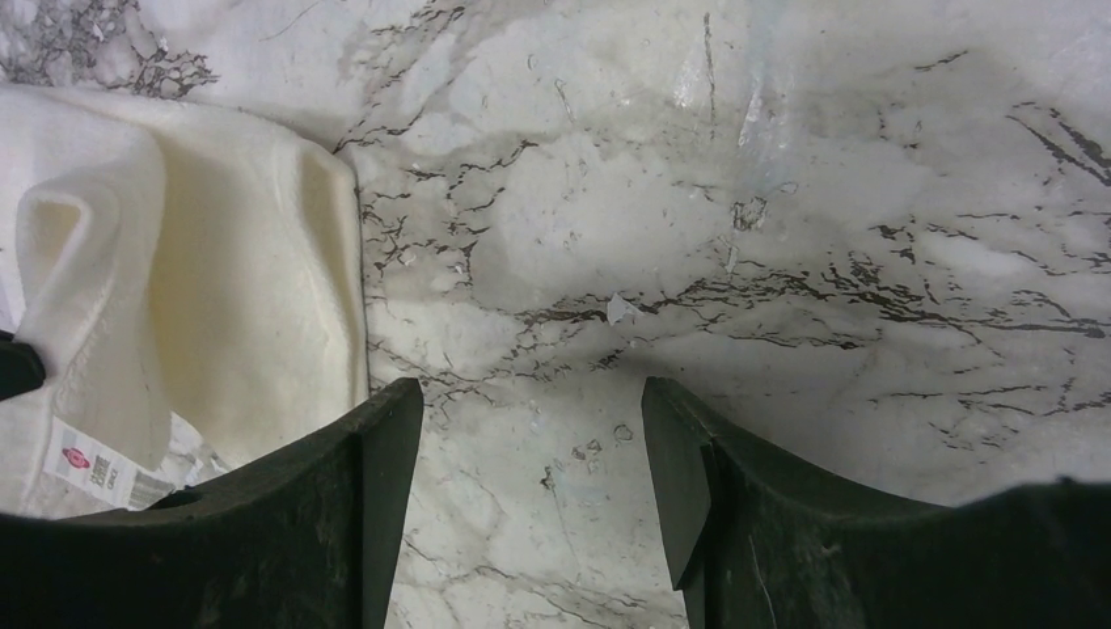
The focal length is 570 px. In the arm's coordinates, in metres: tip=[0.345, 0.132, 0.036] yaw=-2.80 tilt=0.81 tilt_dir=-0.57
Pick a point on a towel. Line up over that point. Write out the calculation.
Towel: at (121, 157)
Where the gripper would land: (578, 362)
Error right in the picture ~ -0.149 m
Error up in the picture ~ 0.059 m
Picture right, in the arm's axes = (cos(yaw), sin(yaw)) = (cos(-2.80), sin(-2.80)) = (-0.942, -0.335)
Picture up, in the arm's axes = (-sin(yaw), cos(yaw)) = (0.335, -0.942)
Move = error right * picture right + error up * picture up = -0.149 * (-0.942, -0.335) + 0.059 * (0.335, -0.942) = (0.160, -0.006) m
Goal = tip + move = (0.345, 0.132) + (0.160, -0.006) = (0.505, 0.126) m
Distance to move = sqrt(0.160**2 + (-0.006)**2) = 0.160 m
Lined up before moving (within 0.02 m)? 0.160 >= 0.02, so no
